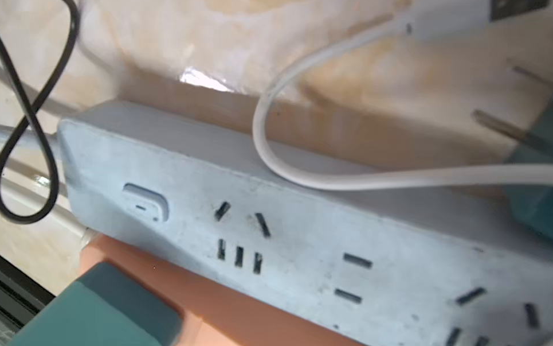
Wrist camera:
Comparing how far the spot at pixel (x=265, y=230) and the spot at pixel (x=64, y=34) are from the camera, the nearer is the spot at pixel (x=265, y=230).
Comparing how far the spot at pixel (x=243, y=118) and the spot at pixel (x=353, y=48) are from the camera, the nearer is the spot at pixel (x=353, y=48).
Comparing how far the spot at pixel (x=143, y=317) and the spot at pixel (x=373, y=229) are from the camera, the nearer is the spot at pixel (x=373, y=229).
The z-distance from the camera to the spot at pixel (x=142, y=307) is 0.136m.
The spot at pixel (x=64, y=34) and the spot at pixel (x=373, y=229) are 0.136m apart.
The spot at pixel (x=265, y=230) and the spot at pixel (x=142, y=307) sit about 0.056m from each other.
